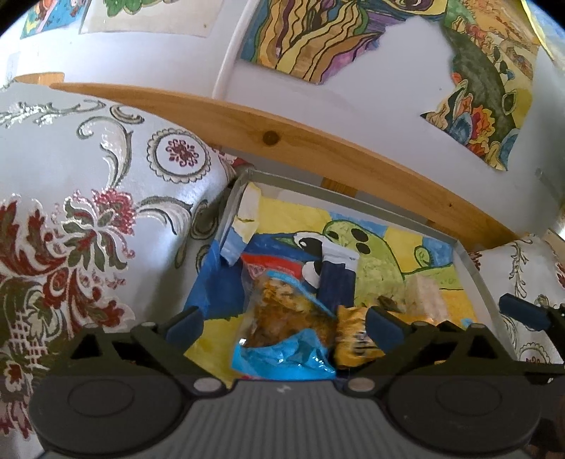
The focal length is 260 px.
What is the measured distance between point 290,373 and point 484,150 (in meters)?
0.505

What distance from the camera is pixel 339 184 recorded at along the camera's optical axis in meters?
0.337

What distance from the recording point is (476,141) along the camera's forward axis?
359mm

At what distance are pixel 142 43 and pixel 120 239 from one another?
1.132 feet

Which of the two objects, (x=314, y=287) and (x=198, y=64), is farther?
(x=198, y=64)

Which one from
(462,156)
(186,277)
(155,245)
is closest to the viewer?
(155,245)

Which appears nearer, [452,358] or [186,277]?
[452,358]

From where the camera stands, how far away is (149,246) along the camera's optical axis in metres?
0.169

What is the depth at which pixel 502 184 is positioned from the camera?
0.398m

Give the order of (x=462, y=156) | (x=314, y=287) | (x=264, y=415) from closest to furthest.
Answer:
1. (x=264, y=415)
2. (x=314, y=287)
3. (x=462, y=156)

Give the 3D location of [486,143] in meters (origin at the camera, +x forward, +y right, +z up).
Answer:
(0.359, 0.381, 0.191)

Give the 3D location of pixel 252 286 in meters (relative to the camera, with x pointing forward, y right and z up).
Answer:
(0.203, -0.025, -0.033)

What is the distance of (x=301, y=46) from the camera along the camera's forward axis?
0.964ft

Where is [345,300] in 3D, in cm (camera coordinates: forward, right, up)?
(23.5, 5.6, -5.1)

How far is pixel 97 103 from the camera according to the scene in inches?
6.89

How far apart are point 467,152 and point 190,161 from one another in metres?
0.454

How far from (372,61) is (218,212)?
0.316 meters

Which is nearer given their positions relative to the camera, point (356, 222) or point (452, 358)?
point (452, 358)

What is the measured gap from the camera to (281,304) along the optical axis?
0.183 metres

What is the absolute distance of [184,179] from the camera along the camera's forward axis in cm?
21.1

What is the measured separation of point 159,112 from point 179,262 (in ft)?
0.675

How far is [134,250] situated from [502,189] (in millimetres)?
627

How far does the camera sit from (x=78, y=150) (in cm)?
14.8
